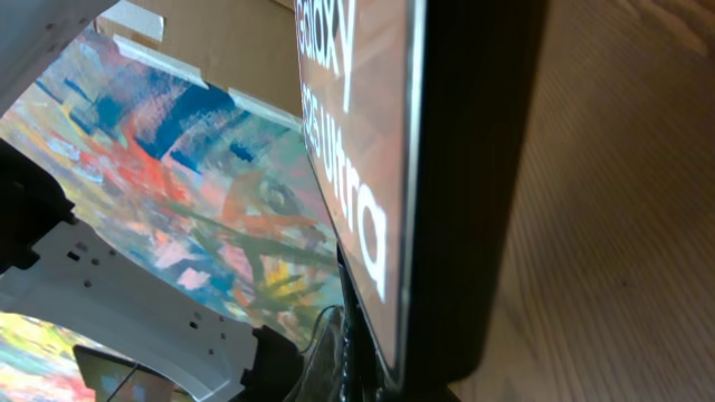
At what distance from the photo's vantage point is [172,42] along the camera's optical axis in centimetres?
70.8

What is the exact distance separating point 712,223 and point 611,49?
0.170 m

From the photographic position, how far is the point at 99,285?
0.263 metres

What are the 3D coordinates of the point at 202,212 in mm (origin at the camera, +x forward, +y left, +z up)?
(1047, 438, -39)

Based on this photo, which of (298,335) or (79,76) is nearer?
(79,76)

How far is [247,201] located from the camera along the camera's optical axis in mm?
1002

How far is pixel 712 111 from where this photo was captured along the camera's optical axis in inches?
7.94

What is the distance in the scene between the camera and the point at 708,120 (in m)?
0.202

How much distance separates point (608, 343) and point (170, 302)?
309mm

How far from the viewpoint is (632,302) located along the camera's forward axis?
0.659 feet

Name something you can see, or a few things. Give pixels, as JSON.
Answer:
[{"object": "phone", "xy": [469, 168]}]

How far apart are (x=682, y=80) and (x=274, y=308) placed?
1.360 meters

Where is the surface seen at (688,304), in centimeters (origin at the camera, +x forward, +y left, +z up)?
(17.8, -16.6, -5.2)

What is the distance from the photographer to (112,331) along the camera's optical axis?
26.7 centimetres

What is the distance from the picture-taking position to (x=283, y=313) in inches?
55.31

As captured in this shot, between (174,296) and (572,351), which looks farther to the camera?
(174,296)

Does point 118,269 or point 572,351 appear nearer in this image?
point 572,351

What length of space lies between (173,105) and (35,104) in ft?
1.143
